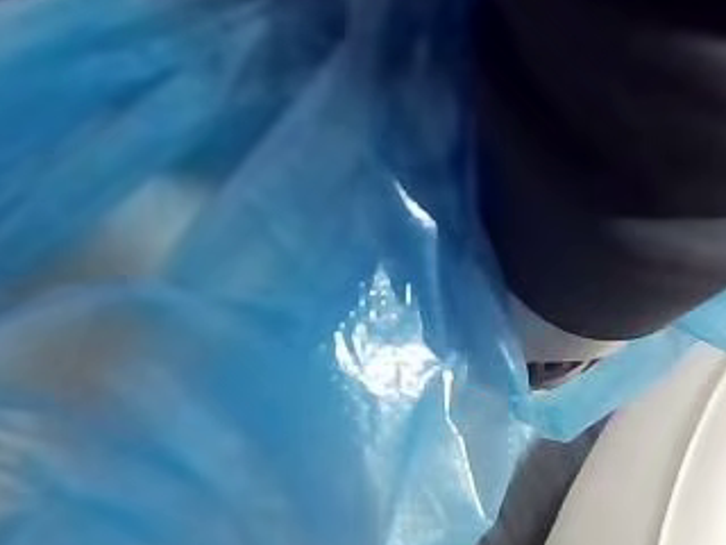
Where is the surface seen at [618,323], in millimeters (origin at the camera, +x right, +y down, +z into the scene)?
(31, 6, 80)

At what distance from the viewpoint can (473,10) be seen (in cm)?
7.8

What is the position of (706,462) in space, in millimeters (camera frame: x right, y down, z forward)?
(339, 191, 633)

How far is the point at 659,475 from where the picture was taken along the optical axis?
0.664 meters

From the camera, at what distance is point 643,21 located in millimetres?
53

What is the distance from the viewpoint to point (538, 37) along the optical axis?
0.062 m

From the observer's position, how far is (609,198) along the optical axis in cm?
6.9

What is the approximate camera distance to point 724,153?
0.056 meters

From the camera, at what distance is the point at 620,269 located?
7.4 cm

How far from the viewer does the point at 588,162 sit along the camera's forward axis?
68mm

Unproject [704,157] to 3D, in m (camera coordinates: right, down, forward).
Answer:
(0.031, -0.011, 0.058)

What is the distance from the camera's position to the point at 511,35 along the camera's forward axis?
69 millimetres
